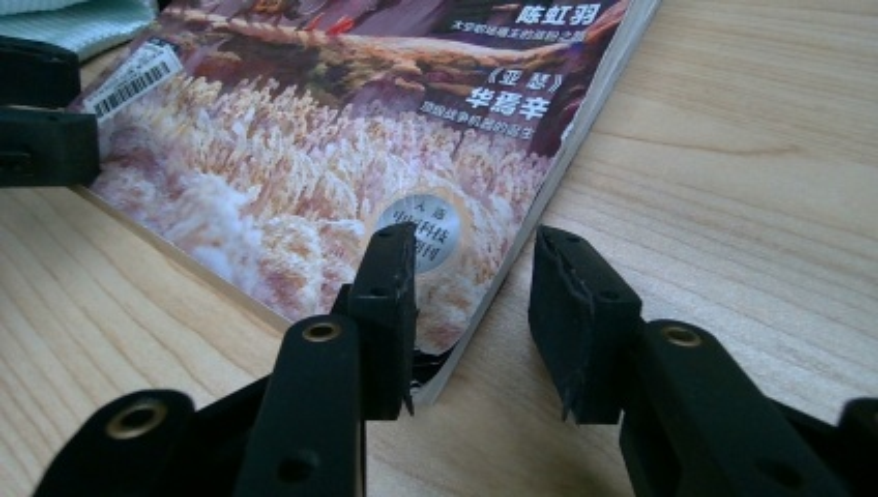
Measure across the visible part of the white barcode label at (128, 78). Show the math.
Actual size ≈ 4.1 cm
Edge pixels: (85, 108), (173, 49)
Apparent size = sqrt((173 - 85)^2 + (108 - 49)^2) = 106 px
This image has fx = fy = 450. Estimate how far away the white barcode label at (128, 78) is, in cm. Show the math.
Distance from the camera = focal length * actual size / apparent size = 450 * 4.1 / 106 = 17.4 cm
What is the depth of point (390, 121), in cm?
14.2
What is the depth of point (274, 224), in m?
0.14
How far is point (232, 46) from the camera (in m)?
0.17
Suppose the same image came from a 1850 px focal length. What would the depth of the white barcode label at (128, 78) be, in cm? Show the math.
Distance from the camera = focal length * actual size / apparent size = 1850 * 4.1 / 106 = 71.6 cm
